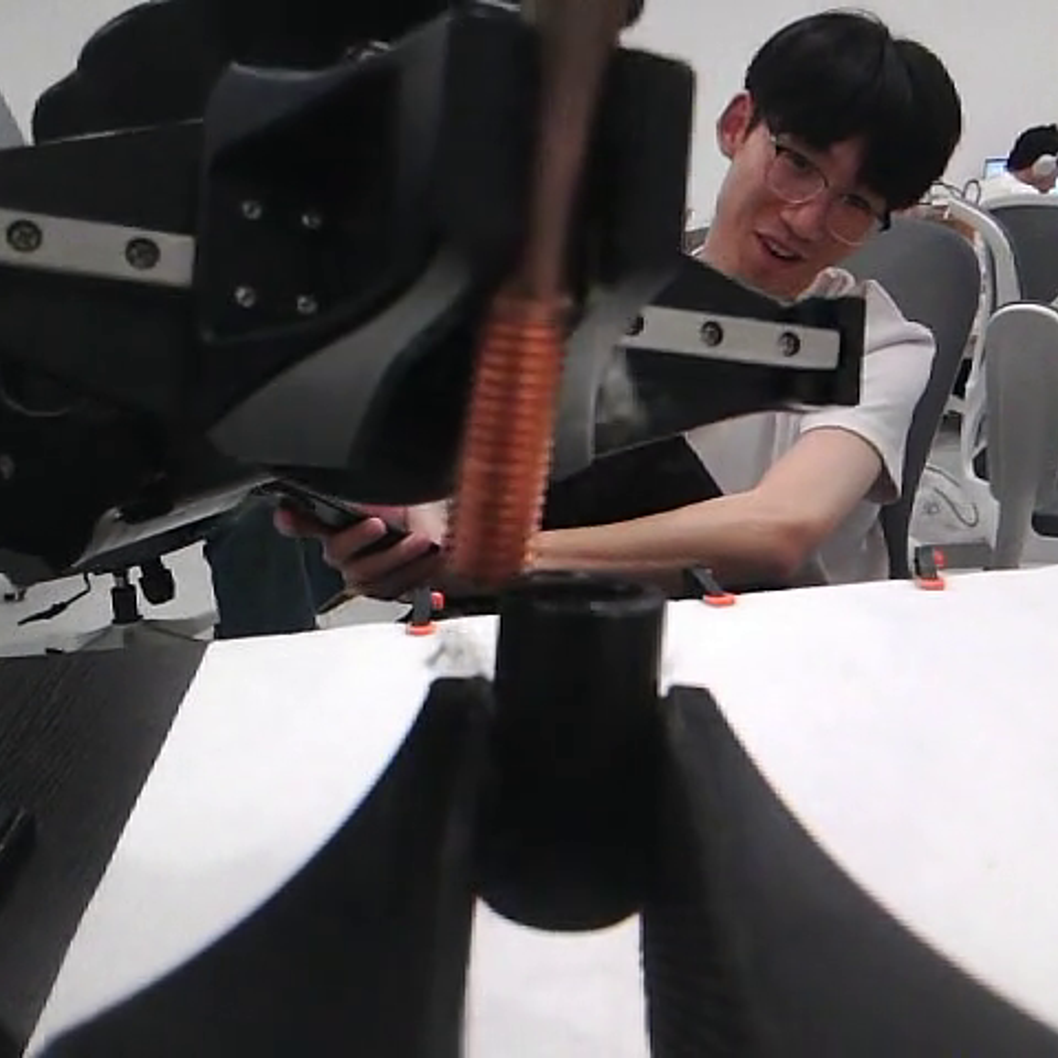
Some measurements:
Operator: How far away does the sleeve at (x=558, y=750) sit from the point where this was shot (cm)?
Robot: 10.3 cm
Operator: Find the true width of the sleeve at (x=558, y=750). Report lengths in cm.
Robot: 1.5 cm
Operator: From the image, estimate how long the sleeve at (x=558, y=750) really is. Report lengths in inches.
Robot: 1.3 in
